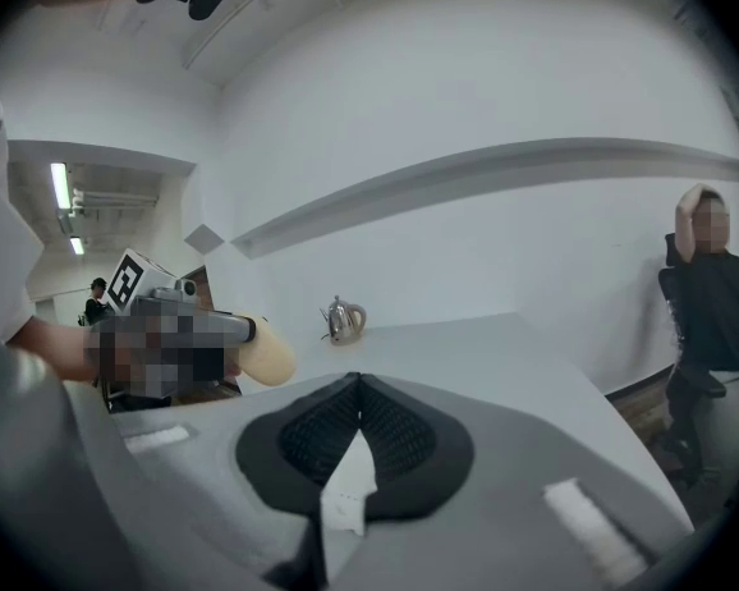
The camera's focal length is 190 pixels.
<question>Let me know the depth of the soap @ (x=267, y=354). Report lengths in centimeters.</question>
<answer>16.9 cm</answer>
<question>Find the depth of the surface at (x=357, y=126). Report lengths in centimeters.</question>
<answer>65.2 cm</answer>
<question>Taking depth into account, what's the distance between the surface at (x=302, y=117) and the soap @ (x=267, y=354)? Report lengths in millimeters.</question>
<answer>1122 mm</answer>
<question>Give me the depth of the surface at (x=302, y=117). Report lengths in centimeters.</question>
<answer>71.7 cm</answer>
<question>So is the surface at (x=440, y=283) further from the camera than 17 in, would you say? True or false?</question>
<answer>true</answer>
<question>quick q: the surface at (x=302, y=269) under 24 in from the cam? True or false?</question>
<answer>false</answer>
